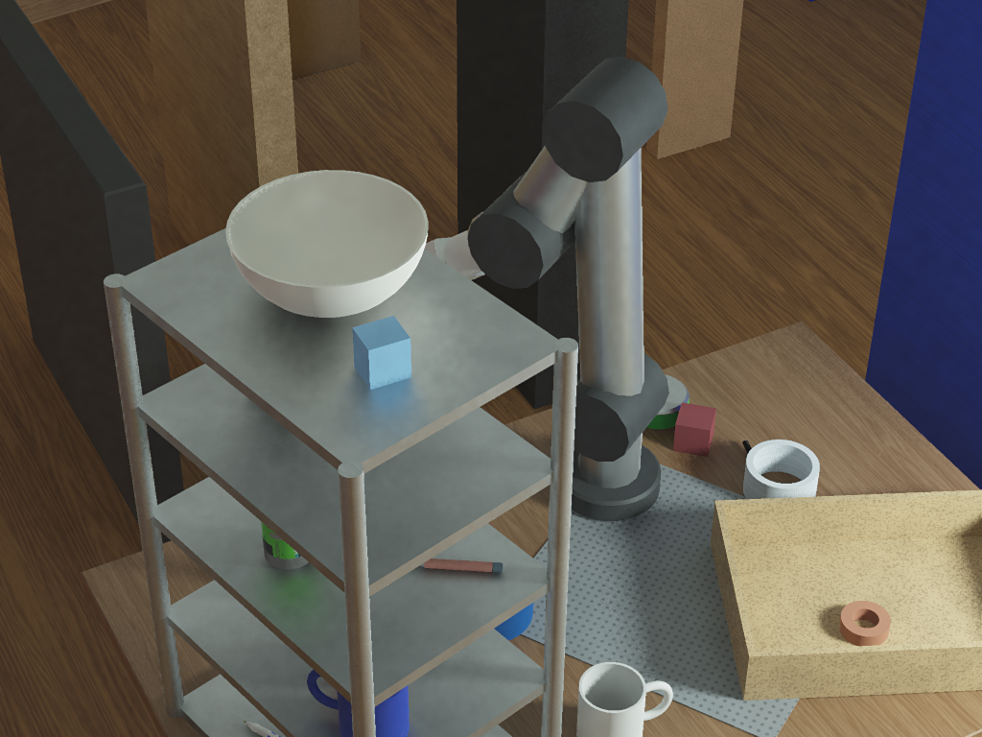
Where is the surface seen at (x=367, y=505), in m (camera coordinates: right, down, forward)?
(-0.117, 0.130, 1.903)

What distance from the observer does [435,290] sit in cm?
191.4

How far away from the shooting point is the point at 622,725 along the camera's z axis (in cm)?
222.6

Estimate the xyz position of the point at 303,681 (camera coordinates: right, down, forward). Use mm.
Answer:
(-200, 334, 2133)

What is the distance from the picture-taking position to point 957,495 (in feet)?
8.18

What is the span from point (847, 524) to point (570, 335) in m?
1.39

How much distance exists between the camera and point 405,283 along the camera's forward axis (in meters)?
1.92

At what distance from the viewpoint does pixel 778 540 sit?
252.3 cm

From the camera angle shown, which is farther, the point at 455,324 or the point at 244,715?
the point at 244,715

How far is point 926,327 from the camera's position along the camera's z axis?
2.88 meters

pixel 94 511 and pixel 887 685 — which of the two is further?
pixel 94 511

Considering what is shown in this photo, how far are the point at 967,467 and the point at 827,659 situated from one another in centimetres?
69.4

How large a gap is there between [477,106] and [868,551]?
1497 mm

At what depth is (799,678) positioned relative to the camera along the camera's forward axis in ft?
7.59

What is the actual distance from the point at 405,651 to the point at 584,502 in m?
0.63

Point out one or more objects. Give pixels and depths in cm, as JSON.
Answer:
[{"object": "block", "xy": [382, 352], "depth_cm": 177.9}]

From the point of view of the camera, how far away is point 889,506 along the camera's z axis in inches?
98.31

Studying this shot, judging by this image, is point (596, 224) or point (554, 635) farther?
point (596, 224)
